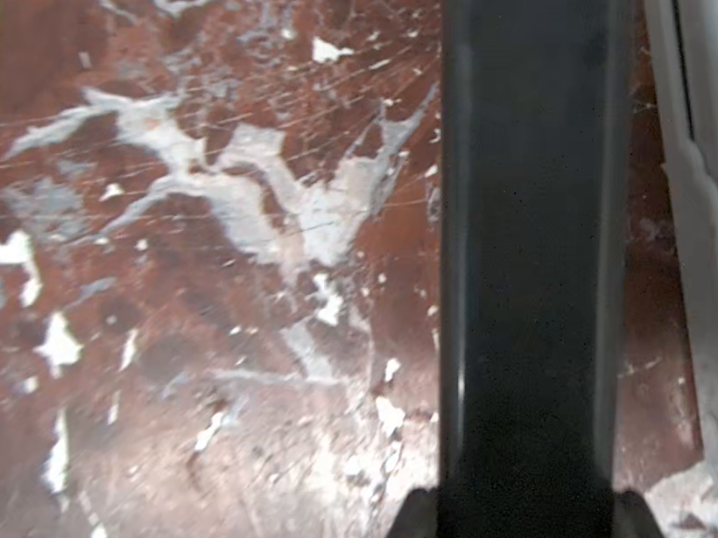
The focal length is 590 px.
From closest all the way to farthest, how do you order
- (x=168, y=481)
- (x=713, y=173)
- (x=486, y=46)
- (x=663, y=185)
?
(x=486, y=46) < (x=713, y=173) < (x=663, y=185) < (x=168, y=481)

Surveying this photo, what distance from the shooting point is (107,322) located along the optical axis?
0.563 feet

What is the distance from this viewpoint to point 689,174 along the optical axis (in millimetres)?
118

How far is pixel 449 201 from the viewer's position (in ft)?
0.27

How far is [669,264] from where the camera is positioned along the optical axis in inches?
5.52

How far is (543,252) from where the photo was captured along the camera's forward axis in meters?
0.08

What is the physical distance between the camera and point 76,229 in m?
0.17

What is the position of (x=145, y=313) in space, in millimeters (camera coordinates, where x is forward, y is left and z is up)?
(169, 50, -9)

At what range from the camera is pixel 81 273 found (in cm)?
17.0

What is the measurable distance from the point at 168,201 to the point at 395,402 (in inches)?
2.88

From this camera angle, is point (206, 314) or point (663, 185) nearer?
point (663, 185)

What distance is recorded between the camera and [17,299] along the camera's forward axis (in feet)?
0.57

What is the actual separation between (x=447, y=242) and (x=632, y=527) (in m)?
0.04

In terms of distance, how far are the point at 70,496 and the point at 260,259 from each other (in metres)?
0.07

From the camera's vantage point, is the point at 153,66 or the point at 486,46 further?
the point at 153,66

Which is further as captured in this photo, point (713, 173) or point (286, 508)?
point (286, 508)

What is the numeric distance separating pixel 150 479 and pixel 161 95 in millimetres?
90

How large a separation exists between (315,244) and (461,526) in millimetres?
83

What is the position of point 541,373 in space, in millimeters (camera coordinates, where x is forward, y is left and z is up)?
(82, -26, -14)

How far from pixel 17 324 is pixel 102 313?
20mm

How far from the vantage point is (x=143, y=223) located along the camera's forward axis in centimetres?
16.5

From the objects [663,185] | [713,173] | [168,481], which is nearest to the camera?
[713,173]

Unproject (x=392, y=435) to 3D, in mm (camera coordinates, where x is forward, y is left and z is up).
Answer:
(163, -11, -39)
